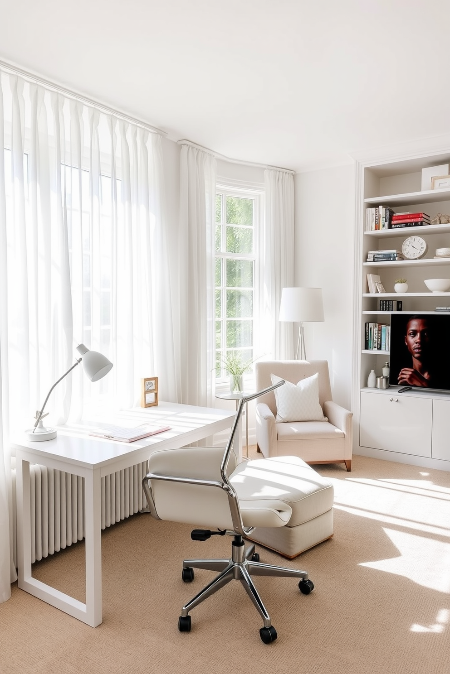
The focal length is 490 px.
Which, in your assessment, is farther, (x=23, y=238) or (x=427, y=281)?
(x=427, y=281)

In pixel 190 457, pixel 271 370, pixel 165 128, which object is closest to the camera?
pixel 190 457

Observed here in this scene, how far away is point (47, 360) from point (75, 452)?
0.72 meters

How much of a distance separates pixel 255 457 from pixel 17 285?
2.54 m

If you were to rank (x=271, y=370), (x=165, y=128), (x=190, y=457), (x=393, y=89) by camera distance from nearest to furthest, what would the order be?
(x=190, y=457)
(x=393, y=89)
(x=165, y=128)
(x=271, y=370)

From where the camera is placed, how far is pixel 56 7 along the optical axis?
215 centimetres

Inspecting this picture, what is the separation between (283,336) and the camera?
4824mm

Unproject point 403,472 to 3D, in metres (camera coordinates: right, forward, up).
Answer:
(1.44, 3.99, -1.09)

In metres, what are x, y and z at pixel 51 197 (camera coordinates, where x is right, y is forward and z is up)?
(-0.97, 2.76, 0.78)

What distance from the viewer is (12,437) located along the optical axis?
249cm

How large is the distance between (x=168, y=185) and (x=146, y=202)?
405mm

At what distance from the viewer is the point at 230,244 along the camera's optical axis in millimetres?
4680

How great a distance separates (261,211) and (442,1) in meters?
2.79

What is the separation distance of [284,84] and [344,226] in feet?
6.35

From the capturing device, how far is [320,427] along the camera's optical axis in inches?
157

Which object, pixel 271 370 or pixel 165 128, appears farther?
pixel 271 370

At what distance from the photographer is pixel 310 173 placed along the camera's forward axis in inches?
191

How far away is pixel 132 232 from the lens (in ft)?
11.0

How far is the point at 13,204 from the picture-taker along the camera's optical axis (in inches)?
99.8

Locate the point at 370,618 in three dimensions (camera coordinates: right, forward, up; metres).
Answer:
(0.62, 2.12, -1.21)

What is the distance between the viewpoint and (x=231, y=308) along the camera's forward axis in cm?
471

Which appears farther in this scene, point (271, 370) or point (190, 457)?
point (271, 370)

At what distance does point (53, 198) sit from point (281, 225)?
2.58 m
